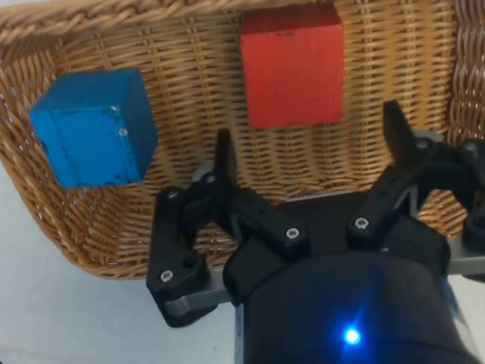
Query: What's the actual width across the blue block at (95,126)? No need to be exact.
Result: 68 millimetres
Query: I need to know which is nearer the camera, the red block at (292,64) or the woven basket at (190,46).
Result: the red block
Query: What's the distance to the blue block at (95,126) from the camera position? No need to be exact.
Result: 241 millimetres
